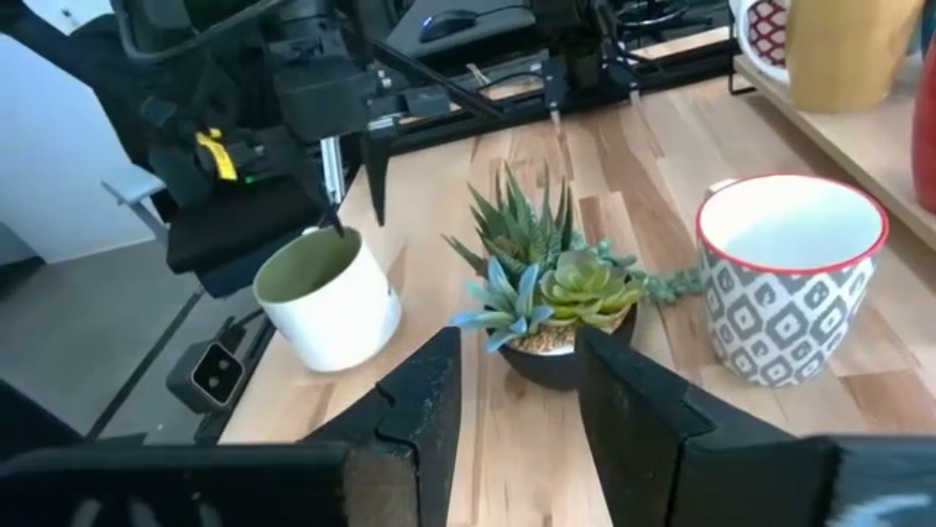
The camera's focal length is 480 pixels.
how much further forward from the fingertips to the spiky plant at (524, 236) About 0.199m
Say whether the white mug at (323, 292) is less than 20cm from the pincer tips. No
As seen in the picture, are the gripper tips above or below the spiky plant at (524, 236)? Below
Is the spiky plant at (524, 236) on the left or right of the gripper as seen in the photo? Right
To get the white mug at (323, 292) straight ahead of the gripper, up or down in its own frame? Down
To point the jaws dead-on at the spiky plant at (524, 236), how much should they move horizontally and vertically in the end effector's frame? Right: 0.020m; down: 0.036m
